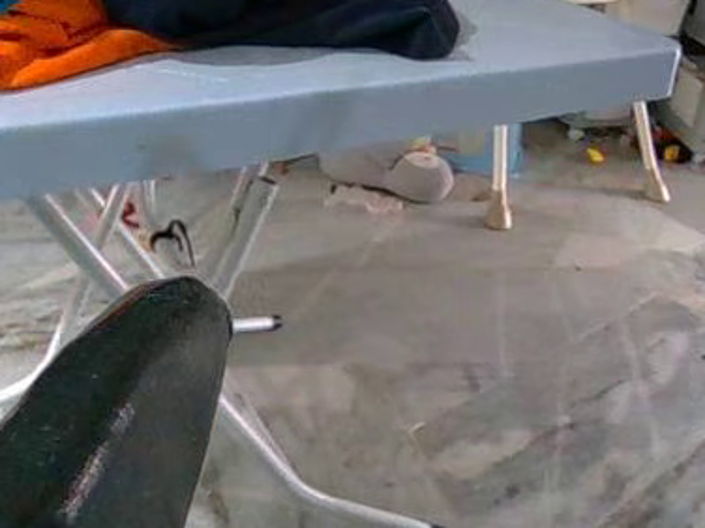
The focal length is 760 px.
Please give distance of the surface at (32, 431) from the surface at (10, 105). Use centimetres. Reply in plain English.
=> I'd say 40.4 cm.
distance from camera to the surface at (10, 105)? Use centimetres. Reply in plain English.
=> Approximately 42.3 cm.
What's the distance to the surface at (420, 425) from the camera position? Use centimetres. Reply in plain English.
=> The depth is 125.4 cm.
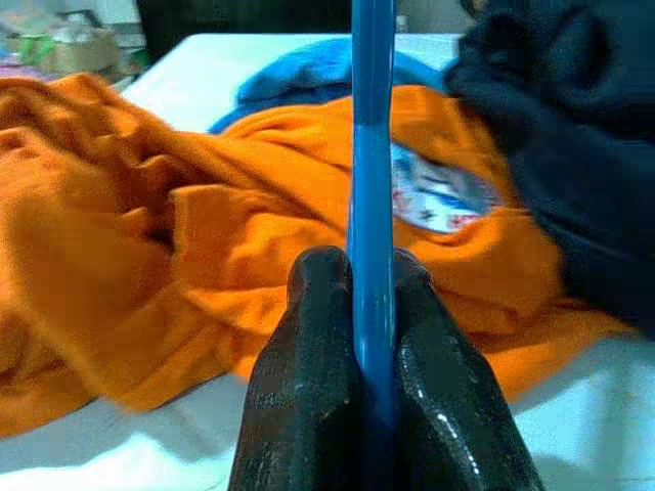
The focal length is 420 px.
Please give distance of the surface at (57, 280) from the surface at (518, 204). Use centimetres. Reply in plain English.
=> I'd say 17.1 cm.
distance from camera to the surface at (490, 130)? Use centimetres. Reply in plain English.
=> Approximately 19.3 cm.
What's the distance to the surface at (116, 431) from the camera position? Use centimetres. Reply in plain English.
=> The depth is 14.5 cm.
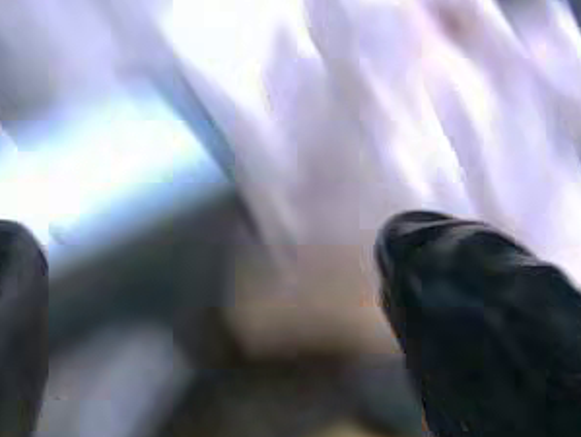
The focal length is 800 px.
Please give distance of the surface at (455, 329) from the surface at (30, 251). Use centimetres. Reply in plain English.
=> I'd say 5.0 cm.
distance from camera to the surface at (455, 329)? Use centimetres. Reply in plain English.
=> Approximately 8.3 cm.
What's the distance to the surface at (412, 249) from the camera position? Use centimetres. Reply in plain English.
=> The depth is 9.5 cm.
